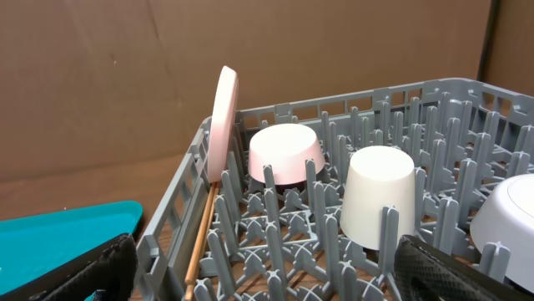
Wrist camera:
> the chopsticks at (x=199, y=243) less than 20 inches from the end effector fingertips
yep
